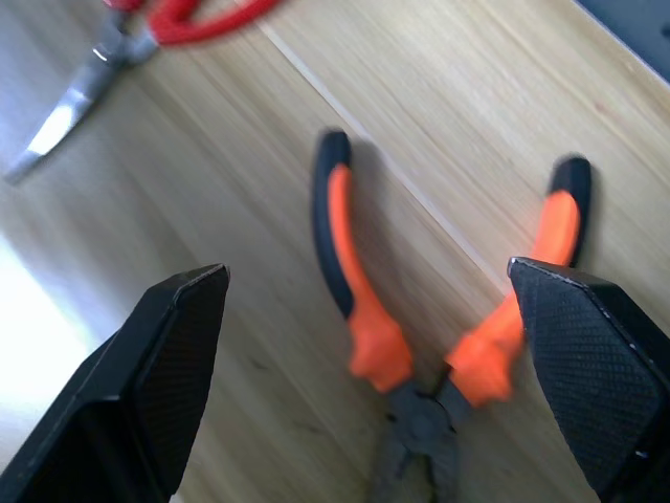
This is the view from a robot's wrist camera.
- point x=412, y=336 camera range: 14.6 centimeters
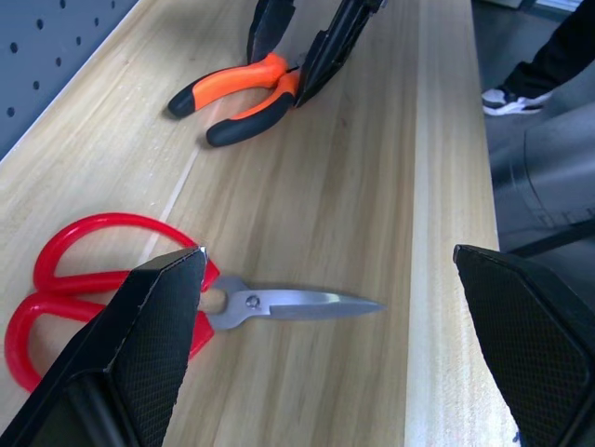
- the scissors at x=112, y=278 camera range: 17.0 centimeters
